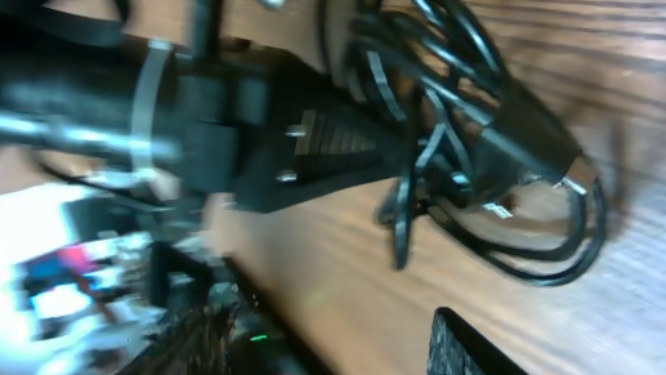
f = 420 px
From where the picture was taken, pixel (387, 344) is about thirty-one centimetres away.
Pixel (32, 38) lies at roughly fifteen centimetres from the camera.
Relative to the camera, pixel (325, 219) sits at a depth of thirty-two centimetres.
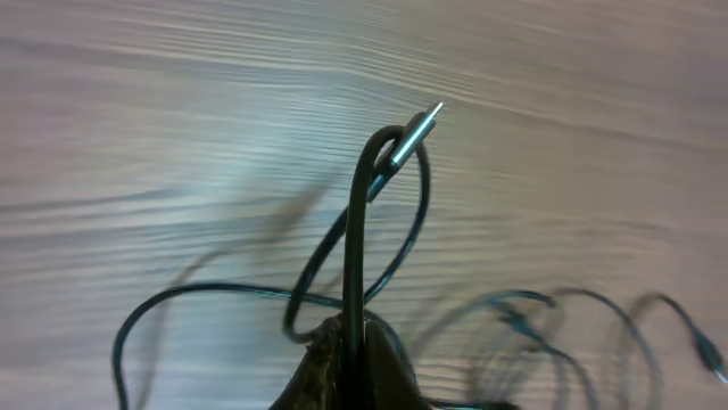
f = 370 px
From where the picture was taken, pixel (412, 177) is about thirty centimetres away.
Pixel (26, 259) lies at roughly twenty-four centimetres from the camera.
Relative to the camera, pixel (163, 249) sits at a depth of twenty-six centimetres.
